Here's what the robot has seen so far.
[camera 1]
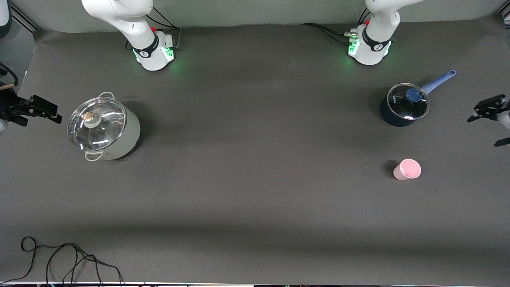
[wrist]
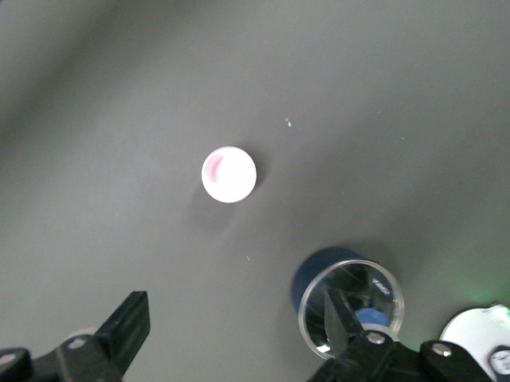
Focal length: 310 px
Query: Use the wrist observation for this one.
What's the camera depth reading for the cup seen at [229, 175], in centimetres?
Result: 48.3 cm
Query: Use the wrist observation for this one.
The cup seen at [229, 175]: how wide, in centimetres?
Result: 8.7 cm
